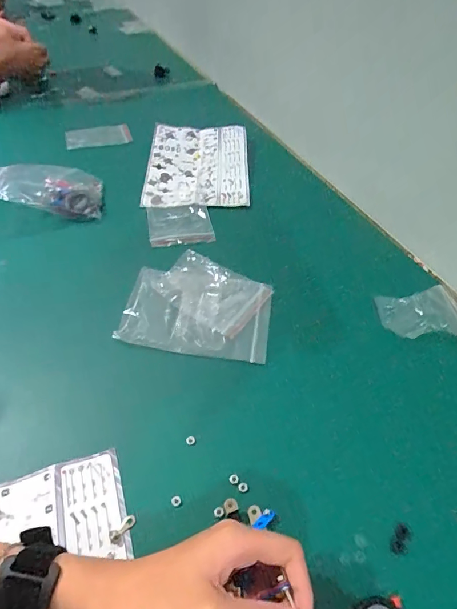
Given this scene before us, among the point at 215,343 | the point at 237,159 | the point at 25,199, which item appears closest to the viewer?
the point at 215,343

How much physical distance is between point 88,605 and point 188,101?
109.2cm

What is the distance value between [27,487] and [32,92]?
876 mm

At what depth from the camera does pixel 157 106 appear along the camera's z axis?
3.341ft

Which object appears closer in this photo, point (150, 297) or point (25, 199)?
point (150, 297)

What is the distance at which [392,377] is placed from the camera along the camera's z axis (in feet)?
1.50

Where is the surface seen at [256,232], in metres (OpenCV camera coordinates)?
(0.039, -0.101, 0.557)

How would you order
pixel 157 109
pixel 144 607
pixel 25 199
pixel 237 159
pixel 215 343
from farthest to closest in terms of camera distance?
pixel 157 109
pixel 237 159
pixel 25 199
pixel 215 343
pixel 144 607

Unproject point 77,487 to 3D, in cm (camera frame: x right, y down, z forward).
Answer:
(-12.6, 15.2, 33.2)

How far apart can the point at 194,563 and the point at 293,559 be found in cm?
6.3

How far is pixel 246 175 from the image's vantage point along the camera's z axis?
66.1 centimetres

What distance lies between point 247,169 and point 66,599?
60.3 centimetres

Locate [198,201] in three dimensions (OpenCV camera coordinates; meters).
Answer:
(-0.046, -0.158, 0.611)

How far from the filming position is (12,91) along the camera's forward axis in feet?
2.89

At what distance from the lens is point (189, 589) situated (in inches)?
8.92

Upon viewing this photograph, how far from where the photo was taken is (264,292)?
47.7 cm

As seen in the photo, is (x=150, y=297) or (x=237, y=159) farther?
(x=237, y=159)

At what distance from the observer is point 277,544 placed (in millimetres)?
249

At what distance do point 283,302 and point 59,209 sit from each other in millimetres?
350

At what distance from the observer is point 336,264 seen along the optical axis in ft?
1.76

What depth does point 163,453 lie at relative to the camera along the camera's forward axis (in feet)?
2.58

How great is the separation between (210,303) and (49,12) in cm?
144.2

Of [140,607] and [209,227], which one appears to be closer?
[140,607]
